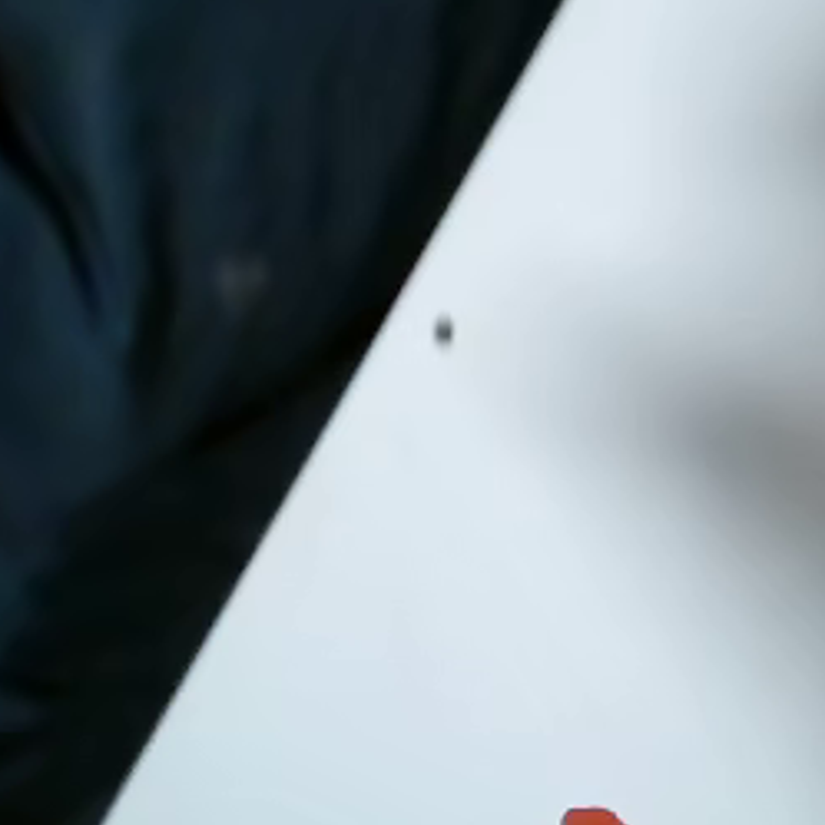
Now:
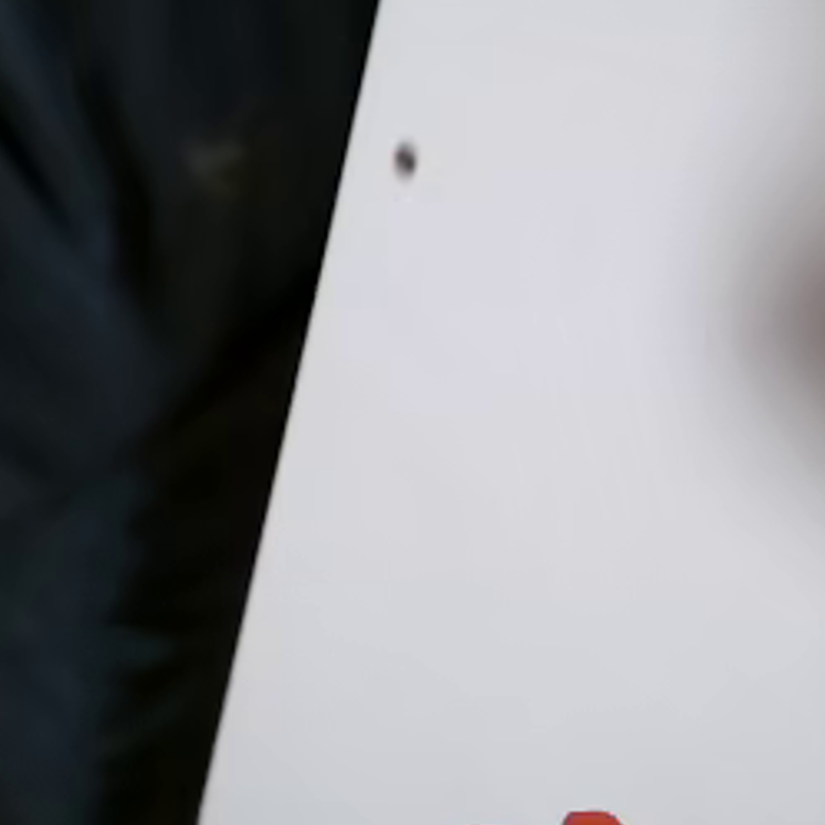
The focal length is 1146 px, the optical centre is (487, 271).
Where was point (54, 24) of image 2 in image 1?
[139, 141]
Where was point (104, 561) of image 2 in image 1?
out of view
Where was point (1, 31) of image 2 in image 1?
[91, 136]
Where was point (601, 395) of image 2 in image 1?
[573, 555]
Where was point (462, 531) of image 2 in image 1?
[421, 646]
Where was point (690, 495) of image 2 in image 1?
[632, 648]
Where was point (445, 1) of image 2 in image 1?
[511, 221]
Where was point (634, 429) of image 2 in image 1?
[596, 586]
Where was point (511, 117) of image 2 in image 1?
[547, 322]
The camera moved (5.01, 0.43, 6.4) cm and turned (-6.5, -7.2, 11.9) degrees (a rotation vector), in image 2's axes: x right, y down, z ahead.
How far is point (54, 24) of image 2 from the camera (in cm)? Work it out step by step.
Same point in image 1: (139, 141)
Lens distortion: small
Without the rotation = (139, 141) rotated by (6.5, 7.2, -11.9) degrees = (254, 73)
Shift in x = 254 − 54 = 200 px
Pixels from centre = 254 − 487 = -233 px
Depth = (focal length × move right − pixels from centre × move ahead) ÷ shift = (1146 × 5.01 − (-233) × 6.4) ÷ 200 = (5741.46 − (-1491.2)) ÷ 200 = 7232.66 ÷ 200 = 36.2 cm
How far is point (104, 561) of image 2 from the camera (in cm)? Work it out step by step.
Same point in image 1: out of view, so can't triangulate
Depth by eye ≈ 56.9 cm
